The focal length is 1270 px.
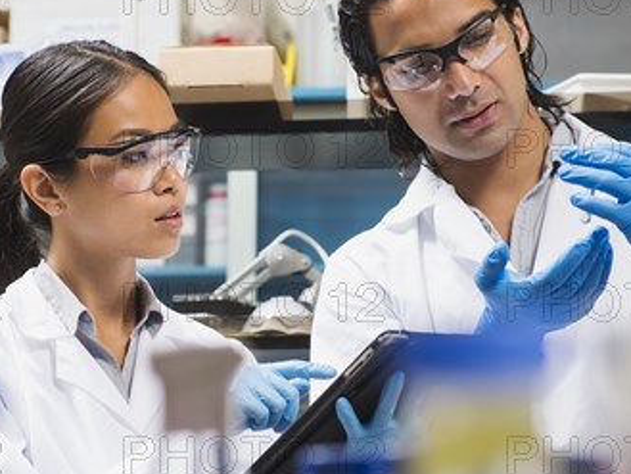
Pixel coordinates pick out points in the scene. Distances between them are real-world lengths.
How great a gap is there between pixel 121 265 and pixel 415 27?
1.67 ft

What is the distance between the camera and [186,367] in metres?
0.50

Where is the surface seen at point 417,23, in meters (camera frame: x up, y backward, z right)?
(0.27, -1.62, 0.13)

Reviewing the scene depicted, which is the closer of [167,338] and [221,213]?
[167,338]

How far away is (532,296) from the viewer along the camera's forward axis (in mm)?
1417

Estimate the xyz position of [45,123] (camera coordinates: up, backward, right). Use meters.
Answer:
(0.15, -1.70, -0.36)

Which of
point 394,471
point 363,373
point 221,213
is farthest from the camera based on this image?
point 221,213

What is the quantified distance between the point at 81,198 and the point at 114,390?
0.26 metres

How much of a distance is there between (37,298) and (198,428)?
1208 mm

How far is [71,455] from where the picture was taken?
1551 millimetres

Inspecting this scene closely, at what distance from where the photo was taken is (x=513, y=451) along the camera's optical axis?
1.60 feet

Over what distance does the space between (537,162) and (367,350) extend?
1033 mm

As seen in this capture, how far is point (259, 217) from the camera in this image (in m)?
3.58

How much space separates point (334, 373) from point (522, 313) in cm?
26

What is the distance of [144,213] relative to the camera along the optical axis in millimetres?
1628

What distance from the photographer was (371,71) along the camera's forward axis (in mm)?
1700

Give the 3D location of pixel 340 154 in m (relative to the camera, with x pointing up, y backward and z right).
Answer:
(0.17, -2.66, 0.05)

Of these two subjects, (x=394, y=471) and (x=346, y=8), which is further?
(x=346, y=8)

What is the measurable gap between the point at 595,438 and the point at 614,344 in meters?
0.10

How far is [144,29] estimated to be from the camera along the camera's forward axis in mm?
2927

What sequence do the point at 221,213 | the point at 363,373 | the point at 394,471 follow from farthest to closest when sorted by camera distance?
1. the point at 221,213
2. the point at 363,373
3. the point at 394,471

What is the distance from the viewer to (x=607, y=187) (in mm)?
1353

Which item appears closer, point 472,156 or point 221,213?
point 472,156
